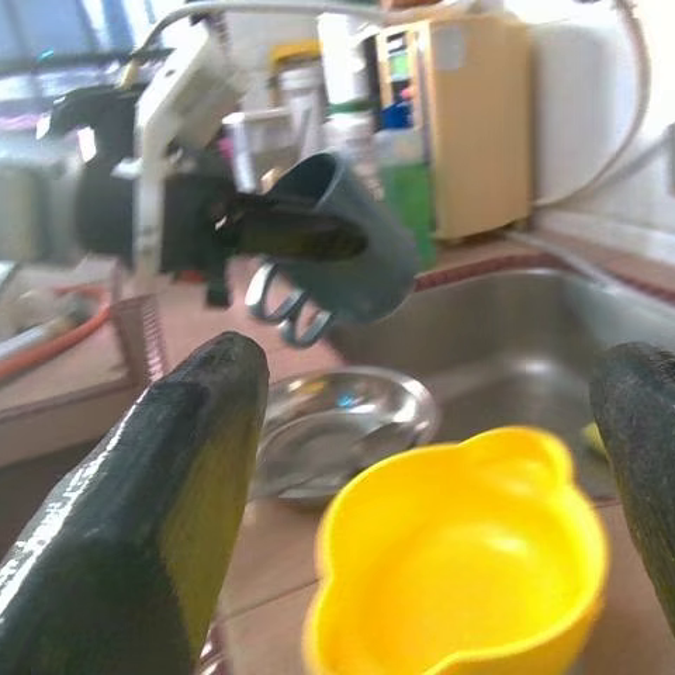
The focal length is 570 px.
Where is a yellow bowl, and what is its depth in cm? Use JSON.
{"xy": [461, 554], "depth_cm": 25.9}
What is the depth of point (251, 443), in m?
0.091
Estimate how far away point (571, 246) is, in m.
0.749
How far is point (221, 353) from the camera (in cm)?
8.9
